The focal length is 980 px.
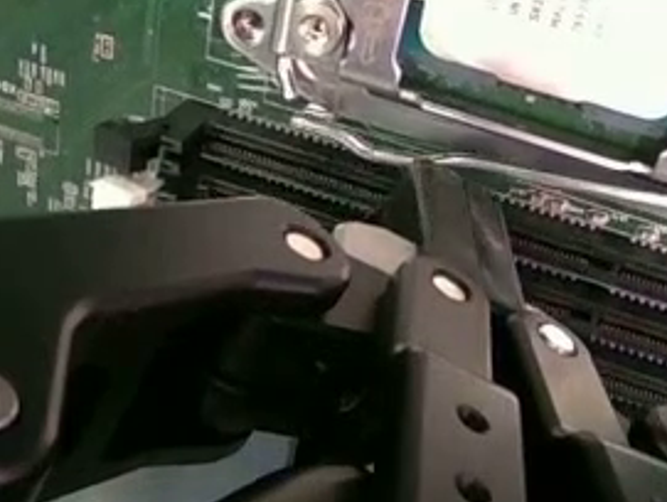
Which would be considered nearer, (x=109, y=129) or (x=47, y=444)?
(x=47, y=444)

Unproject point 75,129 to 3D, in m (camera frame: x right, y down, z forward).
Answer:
(-0.047, -0.022, 0.180)

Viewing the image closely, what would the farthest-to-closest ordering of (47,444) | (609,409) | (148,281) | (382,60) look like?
(382,60)
(609,409)
(148,281)
(47,444)

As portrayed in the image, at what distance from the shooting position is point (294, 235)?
11.5 cm

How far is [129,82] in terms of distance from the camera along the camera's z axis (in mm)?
171

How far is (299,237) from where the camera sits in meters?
0.115

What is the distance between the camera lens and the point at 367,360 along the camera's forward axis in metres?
0.112

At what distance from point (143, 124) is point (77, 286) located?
2.91 inches

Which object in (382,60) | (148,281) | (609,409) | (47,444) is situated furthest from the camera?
(382,60)

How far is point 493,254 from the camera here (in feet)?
0.448

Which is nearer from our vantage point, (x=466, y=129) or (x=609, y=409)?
(x=609, y=409)

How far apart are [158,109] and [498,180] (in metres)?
0.060

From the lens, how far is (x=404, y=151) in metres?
0.159

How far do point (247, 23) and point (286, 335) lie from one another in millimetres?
69

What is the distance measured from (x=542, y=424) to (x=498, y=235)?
0.040 m

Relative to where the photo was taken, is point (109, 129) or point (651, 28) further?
point (109, 129)

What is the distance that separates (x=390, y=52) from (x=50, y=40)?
2.50 inches

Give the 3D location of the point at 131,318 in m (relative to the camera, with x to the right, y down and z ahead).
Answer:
(-0.019, 0.006, 0.093)

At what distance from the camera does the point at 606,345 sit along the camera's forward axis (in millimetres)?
163

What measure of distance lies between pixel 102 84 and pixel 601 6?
8.7cm

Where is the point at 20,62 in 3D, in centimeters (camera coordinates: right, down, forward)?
(-5.5, -3.3, 17.6)

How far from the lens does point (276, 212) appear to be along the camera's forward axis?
0.383 ft

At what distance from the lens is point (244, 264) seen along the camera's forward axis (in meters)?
0.104
